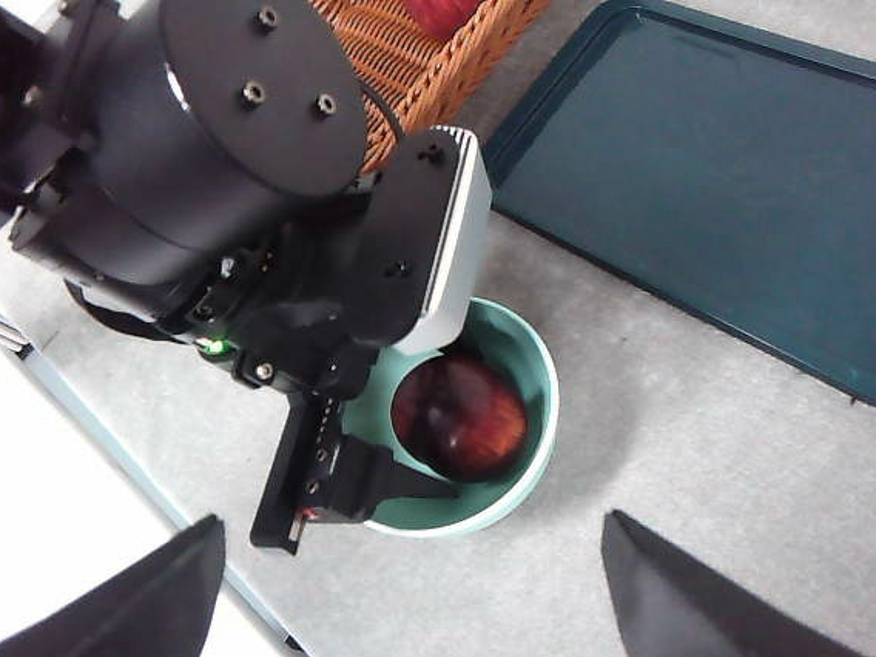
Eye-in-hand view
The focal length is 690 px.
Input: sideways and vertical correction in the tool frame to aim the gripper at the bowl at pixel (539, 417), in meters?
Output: right: 0.057, down: 0.064
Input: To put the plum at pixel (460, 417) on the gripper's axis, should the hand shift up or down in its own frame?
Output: down
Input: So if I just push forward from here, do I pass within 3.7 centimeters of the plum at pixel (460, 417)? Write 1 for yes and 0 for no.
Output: 0
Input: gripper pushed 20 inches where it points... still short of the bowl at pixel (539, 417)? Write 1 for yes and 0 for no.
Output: 0
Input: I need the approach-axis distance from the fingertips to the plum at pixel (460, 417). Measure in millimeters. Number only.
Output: 173
